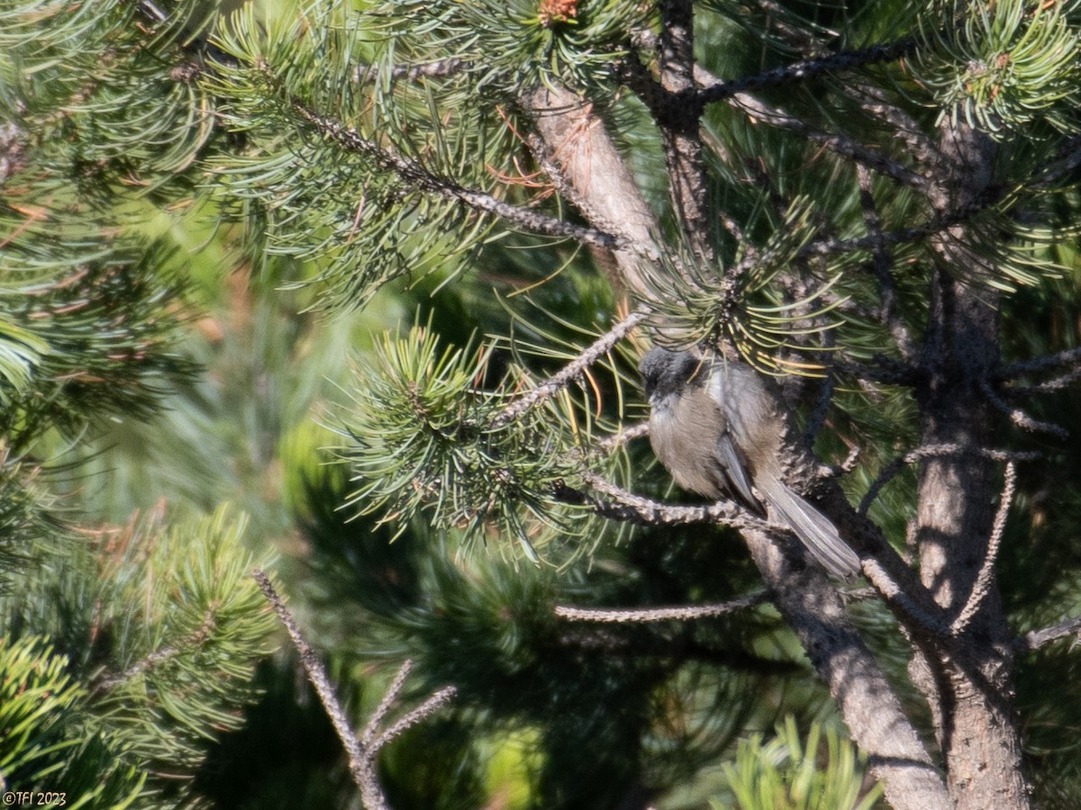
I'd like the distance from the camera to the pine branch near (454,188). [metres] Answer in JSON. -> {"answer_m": 0.584}
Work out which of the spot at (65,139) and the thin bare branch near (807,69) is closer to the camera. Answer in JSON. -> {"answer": "thin bare branch near (807,69)"}
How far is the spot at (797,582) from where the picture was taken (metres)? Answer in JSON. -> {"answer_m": 0.698}
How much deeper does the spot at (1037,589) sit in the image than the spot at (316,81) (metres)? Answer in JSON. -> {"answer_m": 0.295}
